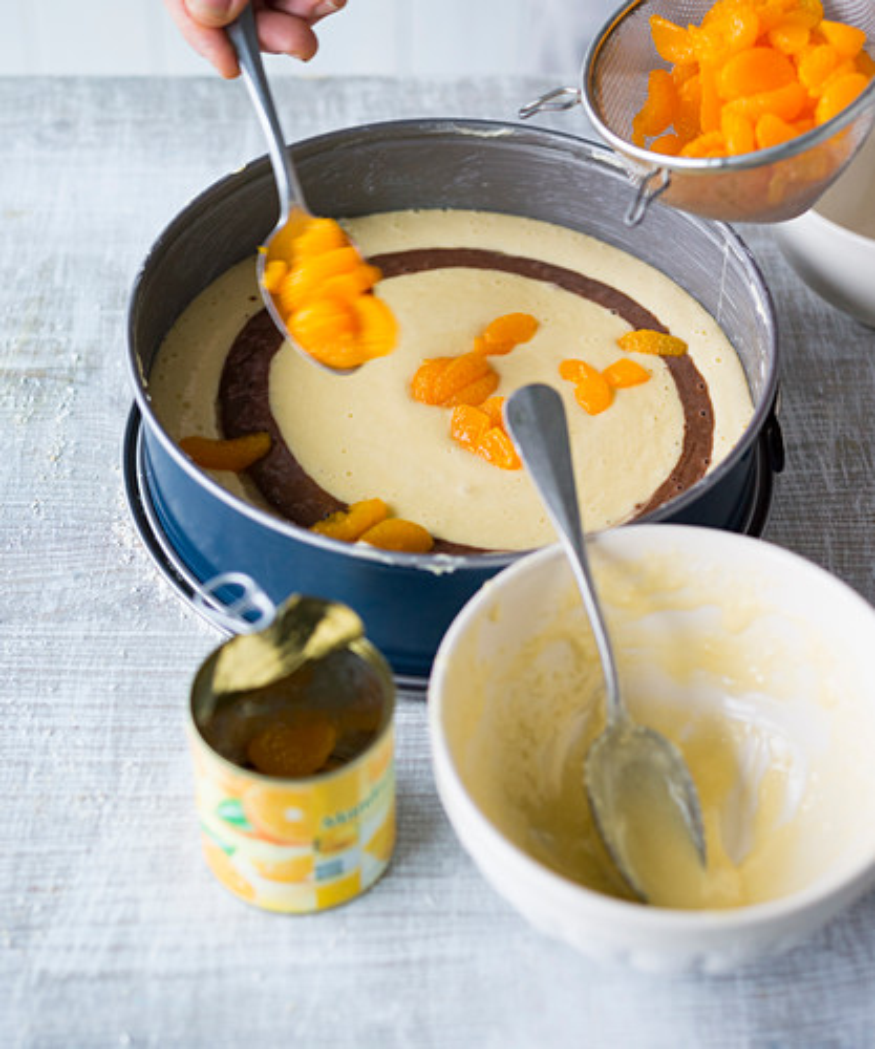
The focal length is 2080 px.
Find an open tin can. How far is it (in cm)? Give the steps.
Location: (294, 758)
Opposite edges: (294, 598), (294, 909)
Size in the image = 909 - 598 = 311 px
True size ≈ 9.9 cm
Distance = focal length × true size / size in the image = 2080 × 9.9 / 311 = 66.2 cm
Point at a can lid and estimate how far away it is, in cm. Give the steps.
Location: (290, 684)
Opposite edges: (204, 601), (372, 743)
Size in the image = √((372 - 204)² + (743 - 601)²) = 220 px
True size ≈ 7.1 cm
Distance = focal length × true size / size in the image = 2080 × 7.1 / 220 = 67.1 cm
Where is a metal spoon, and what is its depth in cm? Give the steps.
Location: (622, 741)
Opposite edges: (529, 389), (647, 896)
Size in the image = √((647 - 529)² + (896 - 389)²) = 521 px
True size ≈ 17.1 cm
Distance = focal length × true size / size in the image = 2080 × 17.1 / 521 = 68.3 cm
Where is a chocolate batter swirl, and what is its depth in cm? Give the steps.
Location: (319, 504)
Opposite edges: (219, 403), (693, 366)
Size in the image = √((693 - 219)² + (403 - 366)²) = 475 px
True size ≈ 19.5 cm
Distance = focal length × true size / size in the image = 2080 × 19.5 / 475 = 85.4 cm
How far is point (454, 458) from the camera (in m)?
0.826
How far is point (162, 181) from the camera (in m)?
0.971
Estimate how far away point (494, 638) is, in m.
0.683
